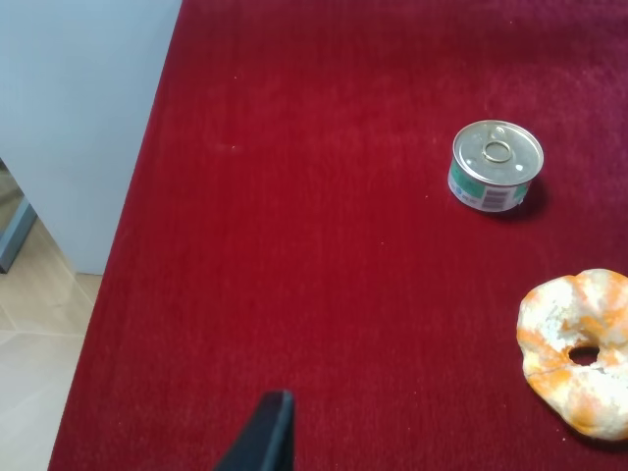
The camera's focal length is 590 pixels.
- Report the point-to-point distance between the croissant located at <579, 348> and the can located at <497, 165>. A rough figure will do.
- Roughly 14 centimetres.
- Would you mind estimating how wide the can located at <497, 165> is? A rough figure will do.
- Probably around 6 centimetres.
